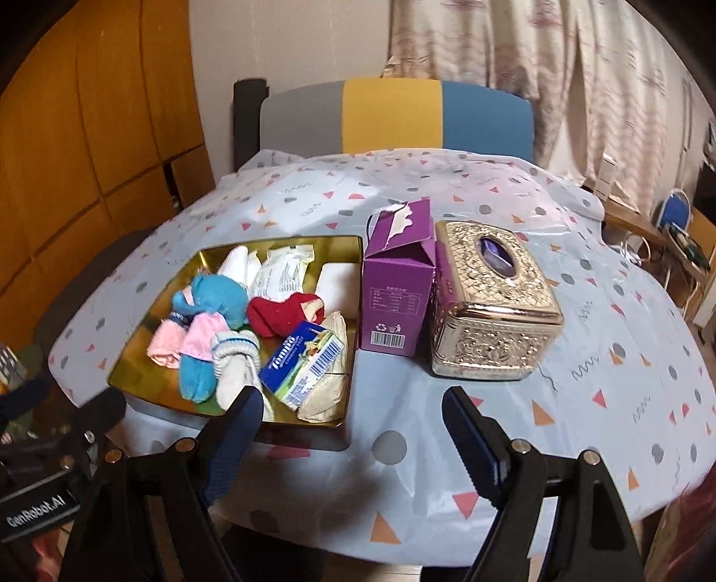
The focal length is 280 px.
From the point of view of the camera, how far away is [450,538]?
157mm

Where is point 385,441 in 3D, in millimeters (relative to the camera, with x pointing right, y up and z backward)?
(30, -114, -223)

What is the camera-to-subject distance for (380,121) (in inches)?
33.68

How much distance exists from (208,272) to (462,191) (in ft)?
2.04

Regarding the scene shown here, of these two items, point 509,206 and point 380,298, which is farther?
point 509,206

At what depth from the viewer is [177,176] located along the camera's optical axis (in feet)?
3.53

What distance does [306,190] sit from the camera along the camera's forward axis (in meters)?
0.62

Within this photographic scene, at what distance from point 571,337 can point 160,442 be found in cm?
53.4

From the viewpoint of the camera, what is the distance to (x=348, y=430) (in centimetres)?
21.1

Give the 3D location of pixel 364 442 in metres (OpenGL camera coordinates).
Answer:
(0.011, -0.114, -0.225)

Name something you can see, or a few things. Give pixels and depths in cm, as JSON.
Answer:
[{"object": "Tempo pack", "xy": [302, 362], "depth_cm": 22.7}, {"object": "purple carton", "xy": [395, 290], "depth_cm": 23.7}, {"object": "ornate gold tissue box", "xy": [487, 304], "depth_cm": 20.5}]

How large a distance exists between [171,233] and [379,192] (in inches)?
22.77

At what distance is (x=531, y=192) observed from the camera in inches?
21.91

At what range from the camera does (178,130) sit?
0.99 metres

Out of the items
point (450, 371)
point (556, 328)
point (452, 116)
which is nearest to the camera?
point (556, 328)

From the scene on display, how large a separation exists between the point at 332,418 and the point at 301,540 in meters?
0.12

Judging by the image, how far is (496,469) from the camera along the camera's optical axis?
0.06 m

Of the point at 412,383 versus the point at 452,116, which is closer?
the point at 412,383
